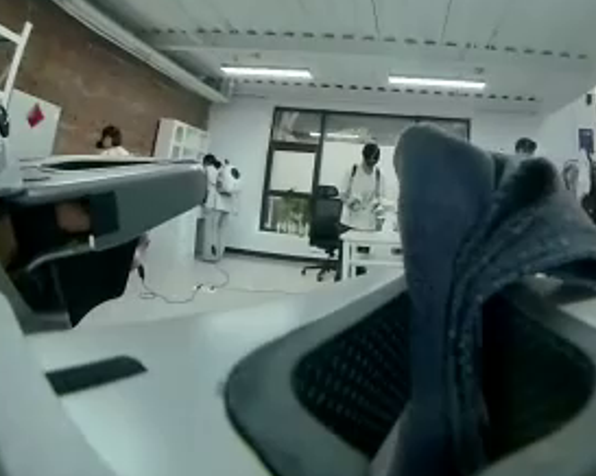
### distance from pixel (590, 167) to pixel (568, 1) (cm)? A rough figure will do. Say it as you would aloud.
three hundred fifty-four centimetres

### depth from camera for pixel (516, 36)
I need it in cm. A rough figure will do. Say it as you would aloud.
two hundred forty-two centimetres

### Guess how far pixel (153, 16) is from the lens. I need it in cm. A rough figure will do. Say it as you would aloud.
three hundred sixty-nine centimetres

